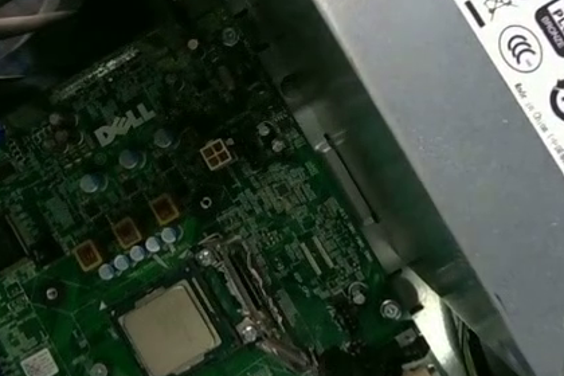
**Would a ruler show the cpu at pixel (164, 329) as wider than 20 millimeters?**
Yes

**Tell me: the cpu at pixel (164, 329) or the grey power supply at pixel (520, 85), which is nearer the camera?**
The grey power supply

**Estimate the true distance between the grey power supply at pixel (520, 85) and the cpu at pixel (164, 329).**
About 18.2 centimeters

